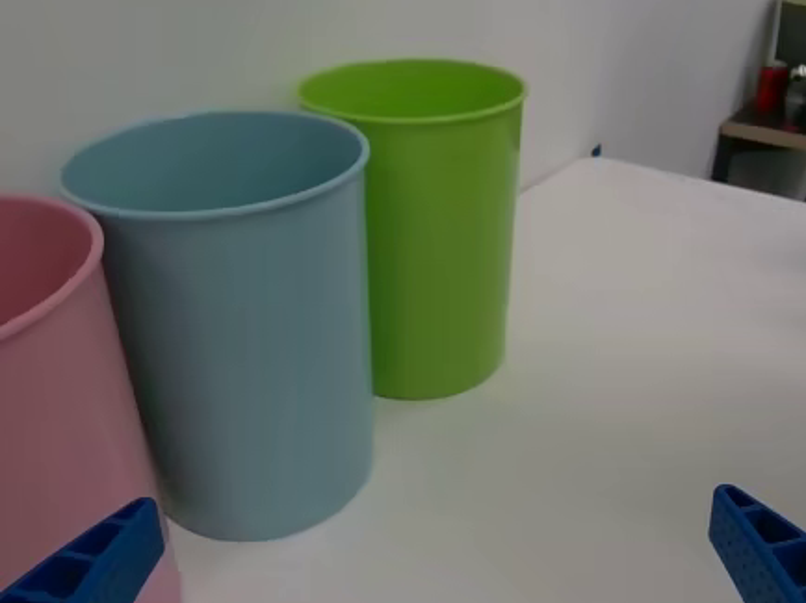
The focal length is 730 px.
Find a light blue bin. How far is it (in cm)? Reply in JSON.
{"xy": [244, 323], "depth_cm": 36.7}
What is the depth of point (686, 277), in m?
0.743
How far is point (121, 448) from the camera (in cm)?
33.0
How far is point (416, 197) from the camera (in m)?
0.476
